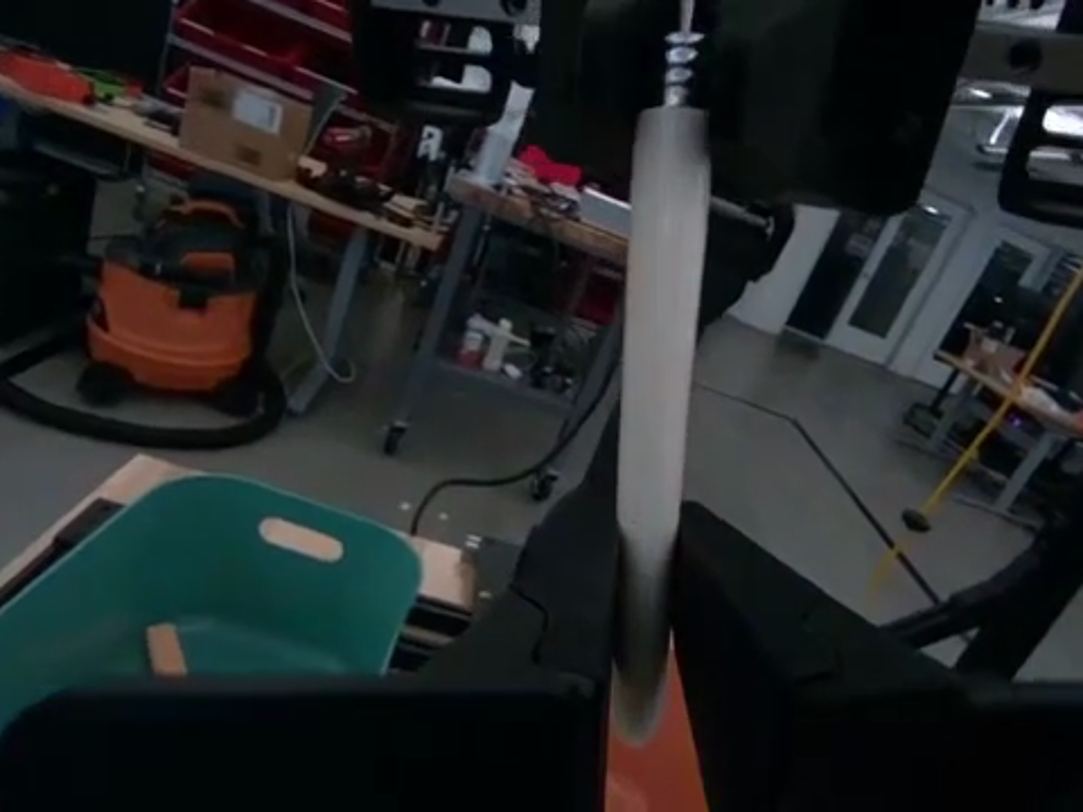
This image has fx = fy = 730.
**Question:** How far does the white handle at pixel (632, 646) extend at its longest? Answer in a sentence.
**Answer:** The overall length of the white handle at pixel (632, 646) works out to 3.4 in.

